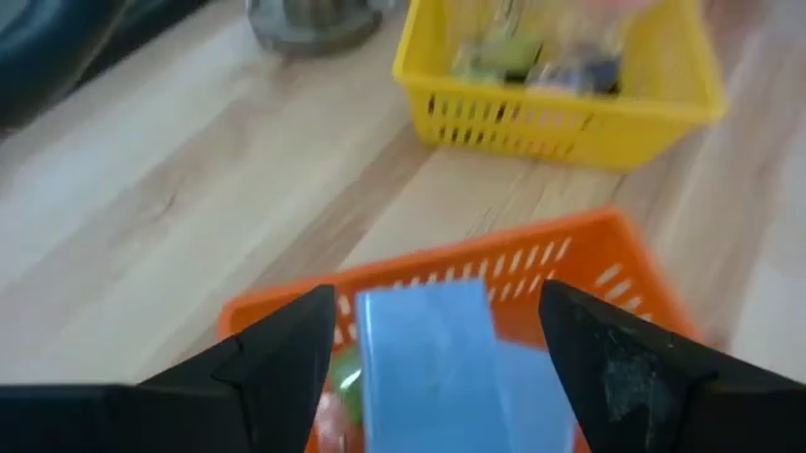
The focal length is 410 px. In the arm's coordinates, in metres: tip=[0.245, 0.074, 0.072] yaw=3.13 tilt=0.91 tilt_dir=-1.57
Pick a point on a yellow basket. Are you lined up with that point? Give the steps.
Yellow basket: at (600, 131)
Going straight down, the gripper lands at: (431, 375)
Error right in the image ≈ 0.085 m
Error up in the image ≈ 0.106 m
Image right, in the arm's axes = (cos(yaw), sin(yaw)) = (cos(3.13), sin(3.13)) = (-1.000, 0.012)
Image up, in the arm's axes = (-sin(yaw), cos(yaw)) = (-0.012, -1.000)
Move = error right × image right + error up × image up = 0.085 × (-1.000, 0.012) + 0.106 × (-0.012, -1.000) = (-0.086, -0.105) m
Goal = tip + move = (0.245, 0.074) + (-0.086, -0.105) = (0.159, -0.031) m
Distance to move = √((-0.086)² + (-0.105)²) = 0.136 m
Lined up (within 0.02 m)? 0.136 ≥ 0.02, so no
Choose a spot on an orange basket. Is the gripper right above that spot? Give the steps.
Orange basket: at (583, 251)
Going straight down, the gripper lands at: (431, 375)
Error right in the image ≈ 0.062 m
Error up in the image ≈ 0.039 m
Image right, in the arm's axes = (cos(yaw), sin(yaw)) = (cos(3.13), sin(3.13)) = (-1.000, 0.012)
Image up, in the arm's axes = (-sin(yaw), cos(yaw)) = (-0.012, -1.000)
Move = error right × image right + error up × image up = 0.062 × (-1.000, 0.012) + 0.039 × (-0.012, -1.000) = (-0.062, -0.038) m
Goal = tip + move = (0.245, 0.074) + (-0.062, -0.038) = (0.183, 0.036) m
Distance to move = √((-0.062)² + (-0.038)²) = 0.073 m
Lined up (within 0.02 m)? 0.073 ≥ 0.02, so no
